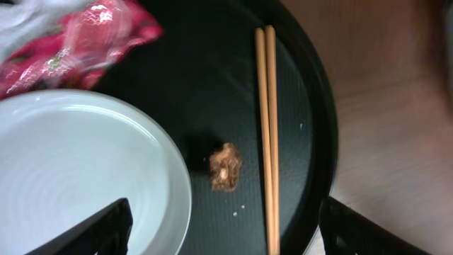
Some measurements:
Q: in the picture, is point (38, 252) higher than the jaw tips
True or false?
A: False
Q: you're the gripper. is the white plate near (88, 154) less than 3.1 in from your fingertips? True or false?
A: False
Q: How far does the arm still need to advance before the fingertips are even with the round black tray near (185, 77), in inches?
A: 5.6 in
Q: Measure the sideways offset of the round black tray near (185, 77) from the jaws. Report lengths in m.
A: Left 0.039 m
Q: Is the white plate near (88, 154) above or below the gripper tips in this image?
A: Above
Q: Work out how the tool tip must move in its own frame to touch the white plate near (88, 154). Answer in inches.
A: Left 4.6 in, down 1.3 in, forward 3.6 in
